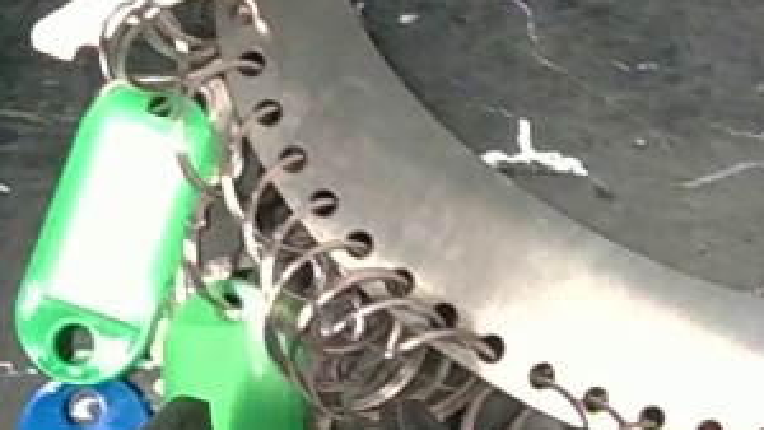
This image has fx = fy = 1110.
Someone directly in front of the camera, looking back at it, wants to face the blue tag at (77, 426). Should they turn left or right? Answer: right
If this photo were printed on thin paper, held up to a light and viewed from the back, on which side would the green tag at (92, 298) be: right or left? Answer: right
